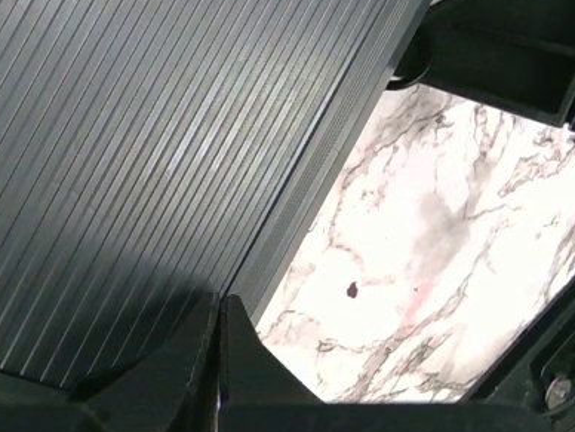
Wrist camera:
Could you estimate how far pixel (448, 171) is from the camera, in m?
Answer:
Approximately 0.340 m
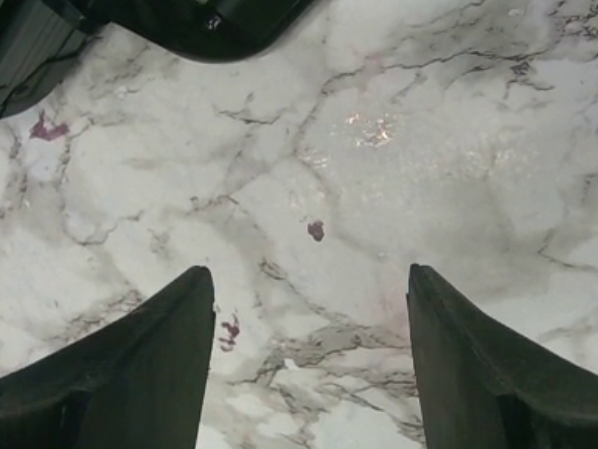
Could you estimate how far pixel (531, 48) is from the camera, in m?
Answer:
Approximately 0.188 m
